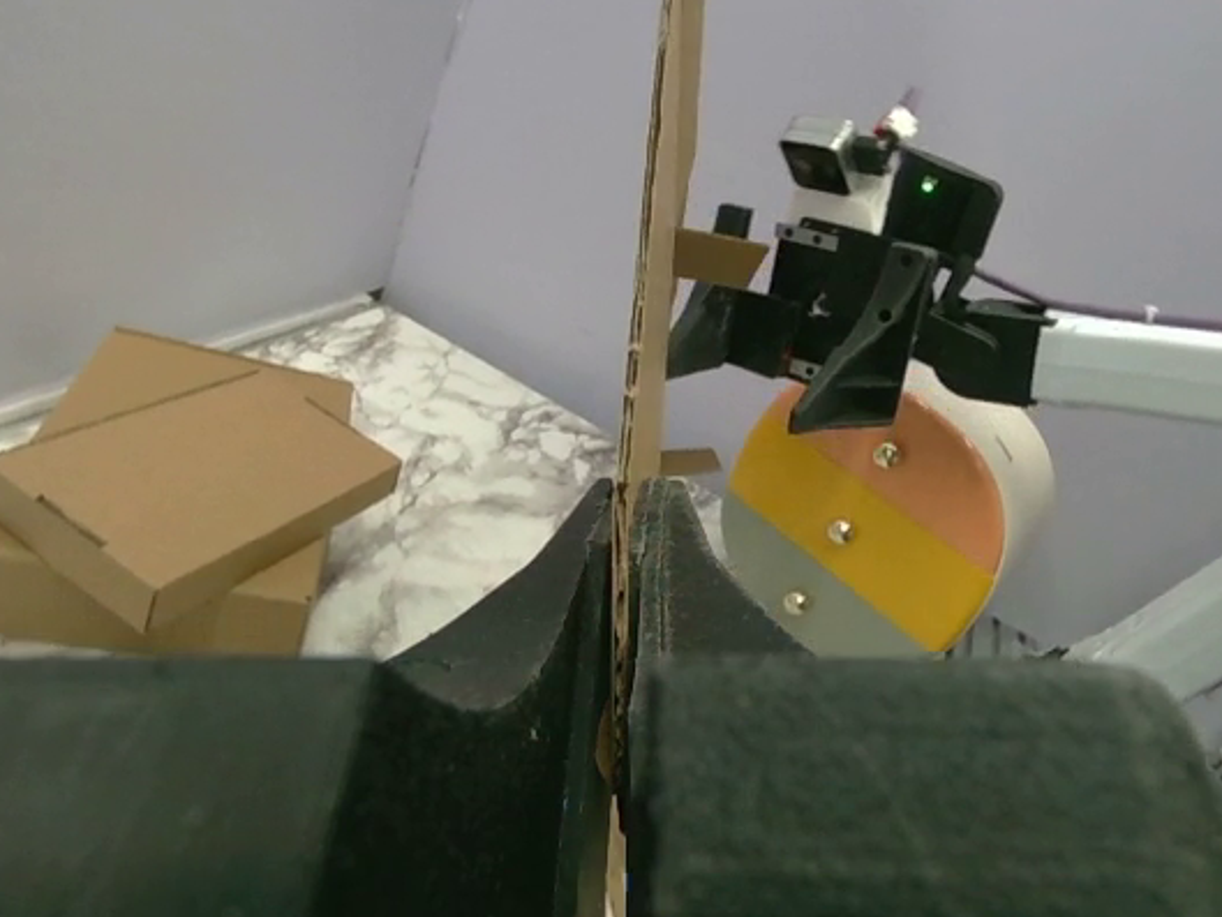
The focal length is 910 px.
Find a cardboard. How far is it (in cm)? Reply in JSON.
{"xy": [165, 502], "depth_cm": 51.2}
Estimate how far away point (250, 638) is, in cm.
54.1
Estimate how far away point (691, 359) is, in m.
0.545
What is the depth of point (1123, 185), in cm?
77.4
